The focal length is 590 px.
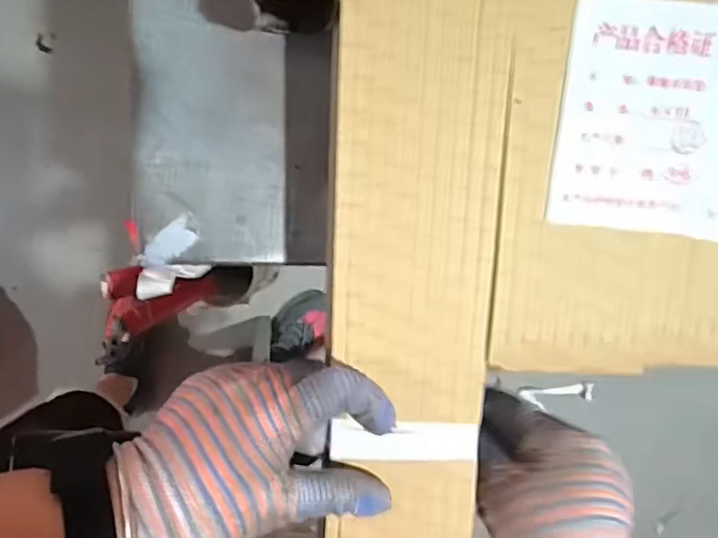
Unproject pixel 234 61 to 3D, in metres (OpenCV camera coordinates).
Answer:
(-0.072, -0.119, 0.336)

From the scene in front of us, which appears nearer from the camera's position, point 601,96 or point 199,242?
point 601,96

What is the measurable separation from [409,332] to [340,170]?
3.49 inches

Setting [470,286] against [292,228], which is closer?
[470,286]

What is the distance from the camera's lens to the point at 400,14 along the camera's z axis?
0.281 metres

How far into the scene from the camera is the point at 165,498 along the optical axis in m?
0.261

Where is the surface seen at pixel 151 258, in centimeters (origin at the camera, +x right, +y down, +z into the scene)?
(-12.6, -0.6, 34.5)

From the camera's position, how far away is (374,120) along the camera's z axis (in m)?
0.289

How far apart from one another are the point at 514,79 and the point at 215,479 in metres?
0.233

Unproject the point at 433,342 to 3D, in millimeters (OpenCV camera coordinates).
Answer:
(37, 38, 307)

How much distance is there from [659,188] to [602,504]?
0.540ft

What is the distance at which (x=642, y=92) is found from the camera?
0.295 metres

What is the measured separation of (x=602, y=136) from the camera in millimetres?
296

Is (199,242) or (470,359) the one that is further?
(199,242)

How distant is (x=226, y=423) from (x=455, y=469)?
12.8 centimetres

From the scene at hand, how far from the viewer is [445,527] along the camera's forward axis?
325 millimetres

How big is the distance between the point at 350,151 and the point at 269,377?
0.118 m

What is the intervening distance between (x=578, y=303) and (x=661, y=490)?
1.210 m

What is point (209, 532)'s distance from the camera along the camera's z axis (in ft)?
0.874

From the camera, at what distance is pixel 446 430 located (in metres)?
0.315

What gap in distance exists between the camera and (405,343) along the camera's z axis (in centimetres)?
30.5
